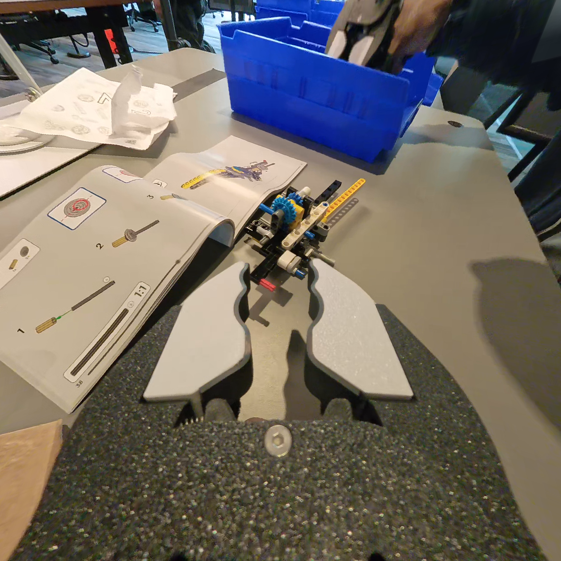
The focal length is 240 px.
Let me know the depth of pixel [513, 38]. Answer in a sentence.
Seen from the camera, pixel [513, 38] lies at a depth of 31.5 centimetres.
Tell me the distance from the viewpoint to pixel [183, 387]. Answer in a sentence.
As far as I can tell, pixel [183, 387] is 6.4 centimetres from the camera.
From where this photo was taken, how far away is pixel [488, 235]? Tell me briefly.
From the lens, pixel [488, 235] is about 28.5 centimetres away.
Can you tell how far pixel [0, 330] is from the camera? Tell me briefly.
Pixel [0, 330] is at a depth of 15.4 centimetres.
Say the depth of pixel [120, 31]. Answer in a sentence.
In this image, the depth of pixel [120, 31] is roughly 170.9 centimetres.
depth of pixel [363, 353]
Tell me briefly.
The camera is separated from pixel [363, 353] by 7.3 centimetres.
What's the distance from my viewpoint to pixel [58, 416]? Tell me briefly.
Pixel [58, 416] sits 13.5 centimetres from the camera.
